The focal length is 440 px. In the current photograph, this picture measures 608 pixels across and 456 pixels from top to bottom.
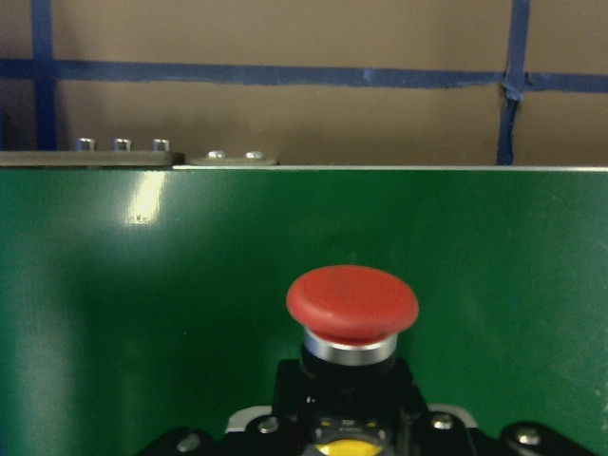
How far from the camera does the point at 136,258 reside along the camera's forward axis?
168mm

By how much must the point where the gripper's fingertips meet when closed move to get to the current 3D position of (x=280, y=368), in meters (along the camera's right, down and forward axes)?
(-0.022, -0.009, -0.006)

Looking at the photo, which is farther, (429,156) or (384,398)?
(429,156)

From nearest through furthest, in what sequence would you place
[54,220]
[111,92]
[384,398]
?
[384,398] → [54,220] → [111,92]

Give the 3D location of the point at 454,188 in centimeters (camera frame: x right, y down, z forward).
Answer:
(5.7, -1.6, 17.0)

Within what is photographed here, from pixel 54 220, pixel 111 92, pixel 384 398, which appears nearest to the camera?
pixel 384 398

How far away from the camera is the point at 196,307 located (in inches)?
6.76

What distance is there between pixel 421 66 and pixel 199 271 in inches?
6.18

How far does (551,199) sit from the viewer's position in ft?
0.567

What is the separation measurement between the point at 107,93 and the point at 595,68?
0.850 ft

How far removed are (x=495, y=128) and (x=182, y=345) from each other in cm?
19.2

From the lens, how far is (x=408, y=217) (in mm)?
171

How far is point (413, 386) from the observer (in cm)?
13.7

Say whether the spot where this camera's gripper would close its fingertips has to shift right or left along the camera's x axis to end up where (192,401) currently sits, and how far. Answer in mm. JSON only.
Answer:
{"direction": "left", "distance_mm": 58}

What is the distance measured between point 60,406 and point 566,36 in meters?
0.299

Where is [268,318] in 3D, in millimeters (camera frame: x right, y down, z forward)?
(-15, 35, 174)

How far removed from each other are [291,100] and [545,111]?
138mm

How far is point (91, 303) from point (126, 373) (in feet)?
0.102

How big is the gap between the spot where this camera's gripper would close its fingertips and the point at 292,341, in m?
0.027

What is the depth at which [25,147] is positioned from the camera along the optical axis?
0.230m

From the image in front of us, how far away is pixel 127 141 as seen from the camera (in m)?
0.219

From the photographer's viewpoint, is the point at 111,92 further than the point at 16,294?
Yes

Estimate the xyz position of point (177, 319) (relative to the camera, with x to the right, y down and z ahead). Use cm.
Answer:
(-5.1, 3.5, 17.2)

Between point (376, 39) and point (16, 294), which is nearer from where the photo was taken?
point (16, 294)

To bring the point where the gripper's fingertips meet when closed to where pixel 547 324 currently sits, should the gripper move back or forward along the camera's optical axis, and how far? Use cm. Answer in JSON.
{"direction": "forward", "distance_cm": 2.0}

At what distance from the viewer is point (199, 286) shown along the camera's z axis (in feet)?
0.559

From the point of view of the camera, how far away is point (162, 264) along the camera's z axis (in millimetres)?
169
